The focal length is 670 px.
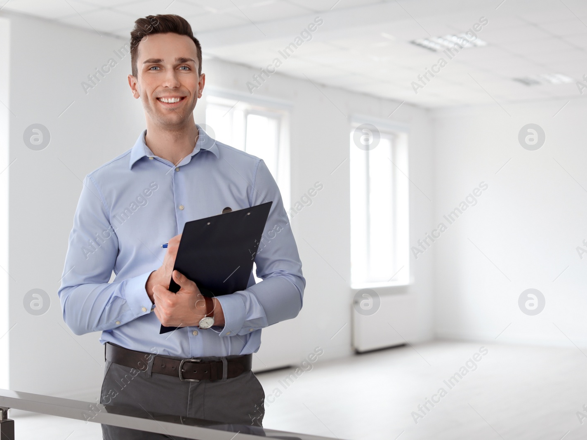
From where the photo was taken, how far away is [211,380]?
4.71 feet

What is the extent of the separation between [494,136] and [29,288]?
641cm

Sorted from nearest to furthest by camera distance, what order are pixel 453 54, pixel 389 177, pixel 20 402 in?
pixel 20 402
pixel 453 54
pixel 389 177

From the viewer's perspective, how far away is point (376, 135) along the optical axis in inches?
340

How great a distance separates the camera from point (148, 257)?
1.50 m

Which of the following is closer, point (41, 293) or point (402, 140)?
point (41, 293)

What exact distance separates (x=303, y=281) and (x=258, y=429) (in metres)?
0.59

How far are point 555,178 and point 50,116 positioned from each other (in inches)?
247

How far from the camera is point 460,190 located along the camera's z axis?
9375mm

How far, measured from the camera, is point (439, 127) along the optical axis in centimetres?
959

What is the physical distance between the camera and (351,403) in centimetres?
554

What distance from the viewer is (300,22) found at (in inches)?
207

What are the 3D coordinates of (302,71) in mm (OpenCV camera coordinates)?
(94, -1545, 6990)

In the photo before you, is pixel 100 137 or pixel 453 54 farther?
pixel 453 54

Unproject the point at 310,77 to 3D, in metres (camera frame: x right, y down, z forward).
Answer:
(0.19, -1.54, 7.27)

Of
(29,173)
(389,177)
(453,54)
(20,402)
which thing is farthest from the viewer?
(389,177)

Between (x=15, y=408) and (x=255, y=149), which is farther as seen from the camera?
(x=255, y=149)

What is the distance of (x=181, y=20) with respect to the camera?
153 centimetres

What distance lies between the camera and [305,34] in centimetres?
534

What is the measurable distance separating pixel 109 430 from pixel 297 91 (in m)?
6.18

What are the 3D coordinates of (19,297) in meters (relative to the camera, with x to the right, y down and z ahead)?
(-2.01, 0.57, 4.90)

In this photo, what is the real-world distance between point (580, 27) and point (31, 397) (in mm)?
5432

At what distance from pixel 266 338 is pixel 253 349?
5.25 metres
